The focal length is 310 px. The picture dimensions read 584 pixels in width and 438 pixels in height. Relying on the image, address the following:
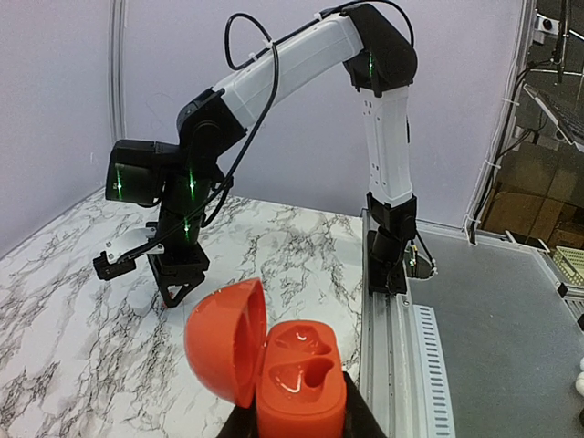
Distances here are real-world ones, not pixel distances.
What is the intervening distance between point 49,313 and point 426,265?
0.69 meters

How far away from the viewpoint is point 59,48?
0.49 meters

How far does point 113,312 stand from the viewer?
0.39m

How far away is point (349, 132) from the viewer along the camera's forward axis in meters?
0.69

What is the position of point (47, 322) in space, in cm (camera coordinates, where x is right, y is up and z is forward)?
(-37.8, -14.8, 34.3)

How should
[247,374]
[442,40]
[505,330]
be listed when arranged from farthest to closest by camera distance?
1. [442,40]
2. [505,330]
3. [247,374]

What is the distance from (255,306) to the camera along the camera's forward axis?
0.295 ft

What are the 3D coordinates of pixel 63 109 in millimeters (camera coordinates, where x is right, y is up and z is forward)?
(-572, 283, 565)

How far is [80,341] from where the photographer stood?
333mm

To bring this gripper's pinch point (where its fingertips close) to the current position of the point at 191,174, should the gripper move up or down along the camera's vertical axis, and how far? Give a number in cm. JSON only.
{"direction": "up", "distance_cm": 10.8}

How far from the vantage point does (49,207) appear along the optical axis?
588 millimetres

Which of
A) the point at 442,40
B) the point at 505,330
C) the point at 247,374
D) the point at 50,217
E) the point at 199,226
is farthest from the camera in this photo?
the point at 50,217

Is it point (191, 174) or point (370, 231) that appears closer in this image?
point (191, 174)

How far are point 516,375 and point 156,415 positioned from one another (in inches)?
19.74

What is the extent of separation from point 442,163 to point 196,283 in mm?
609

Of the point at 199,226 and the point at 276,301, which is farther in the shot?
the point at 276,301

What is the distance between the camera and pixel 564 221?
87.56 inches

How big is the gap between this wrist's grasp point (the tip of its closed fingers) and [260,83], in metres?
0.30

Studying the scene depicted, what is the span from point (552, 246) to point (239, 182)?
315.5 cm

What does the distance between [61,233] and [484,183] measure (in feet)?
3.26

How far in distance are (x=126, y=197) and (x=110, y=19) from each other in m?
0.70

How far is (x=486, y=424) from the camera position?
0.29 meters

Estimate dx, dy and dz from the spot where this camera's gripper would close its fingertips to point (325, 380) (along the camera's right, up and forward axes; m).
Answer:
(0.006, 0.013, -0.021)

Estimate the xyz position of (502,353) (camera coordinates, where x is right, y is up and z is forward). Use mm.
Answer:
(329, -207, 391)

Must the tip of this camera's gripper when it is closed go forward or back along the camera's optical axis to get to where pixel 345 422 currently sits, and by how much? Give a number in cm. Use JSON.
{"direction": "back", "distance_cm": 2.8}

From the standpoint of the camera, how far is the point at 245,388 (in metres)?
0.07

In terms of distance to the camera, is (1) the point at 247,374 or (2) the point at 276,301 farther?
(2) the point at 276,301
